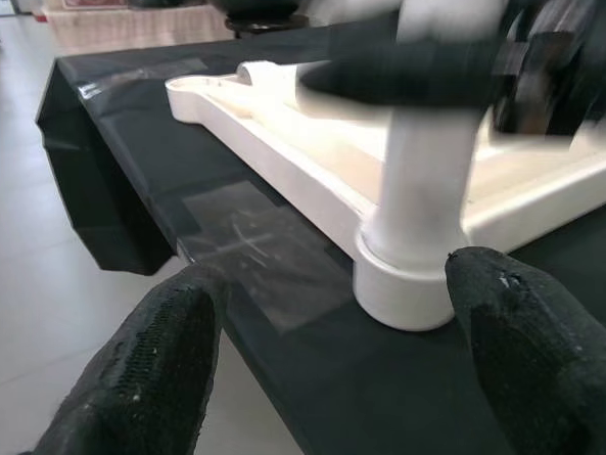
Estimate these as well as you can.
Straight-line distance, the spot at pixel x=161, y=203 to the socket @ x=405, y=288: 216 millimetres.
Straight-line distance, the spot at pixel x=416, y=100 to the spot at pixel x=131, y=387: 103 millimetres.
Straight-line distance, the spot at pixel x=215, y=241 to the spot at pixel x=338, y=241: 87 millimetres.
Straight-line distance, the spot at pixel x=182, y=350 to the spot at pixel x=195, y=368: 7 millimetres.
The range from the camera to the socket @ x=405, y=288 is 196 millimetres.
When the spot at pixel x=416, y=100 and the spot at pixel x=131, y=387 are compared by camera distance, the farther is the spot at pixel x=416, y=100.
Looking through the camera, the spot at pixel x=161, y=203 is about 332 millimetres away.
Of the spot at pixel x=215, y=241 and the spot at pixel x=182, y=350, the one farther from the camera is the spot at pixel x=215, y=241.
